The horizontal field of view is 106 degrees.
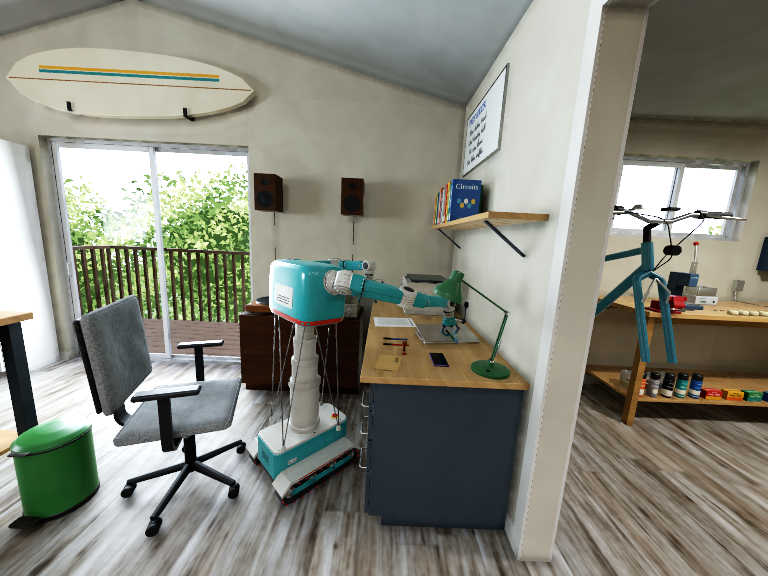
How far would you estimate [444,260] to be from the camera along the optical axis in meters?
2.655

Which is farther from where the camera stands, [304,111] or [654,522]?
[304,111]

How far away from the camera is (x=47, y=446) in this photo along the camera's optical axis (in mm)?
1246

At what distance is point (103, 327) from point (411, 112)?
2.495m

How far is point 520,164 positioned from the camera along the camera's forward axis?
54.91 inches

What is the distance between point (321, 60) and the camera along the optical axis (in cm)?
237.6

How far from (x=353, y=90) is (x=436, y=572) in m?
3.107

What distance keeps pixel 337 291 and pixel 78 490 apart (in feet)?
5.013

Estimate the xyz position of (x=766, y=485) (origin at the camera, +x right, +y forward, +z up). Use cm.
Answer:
(224.9, 169.3, -116.1)

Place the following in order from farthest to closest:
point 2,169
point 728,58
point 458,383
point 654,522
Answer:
point 2,169 → point 728,58 → point 654,522 → point 458,383

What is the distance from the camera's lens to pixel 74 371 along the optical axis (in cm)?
260.3

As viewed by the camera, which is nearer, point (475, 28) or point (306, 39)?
point (475, 28)

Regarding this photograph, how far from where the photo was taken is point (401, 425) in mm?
1259

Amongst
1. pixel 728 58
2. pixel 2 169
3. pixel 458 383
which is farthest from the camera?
pixel 2 169

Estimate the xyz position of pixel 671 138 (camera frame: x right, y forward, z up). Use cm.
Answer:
(247.6, 248.0, 128.7)

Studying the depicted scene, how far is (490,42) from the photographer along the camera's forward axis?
65.76 inches

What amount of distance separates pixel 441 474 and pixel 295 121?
2.733 meters

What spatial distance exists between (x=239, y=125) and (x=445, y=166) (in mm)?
1802

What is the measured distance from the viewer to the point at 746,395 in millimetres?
2223

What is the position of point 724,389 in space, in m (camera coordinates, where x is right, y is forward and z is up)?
(2.657, 2.247, -0.792)

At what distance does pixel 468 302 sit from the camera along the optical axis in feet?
6.935

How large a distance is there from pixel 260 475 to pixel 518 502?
1.311m

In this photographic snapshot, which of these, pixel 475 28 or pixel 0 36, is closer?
pixel 475 28
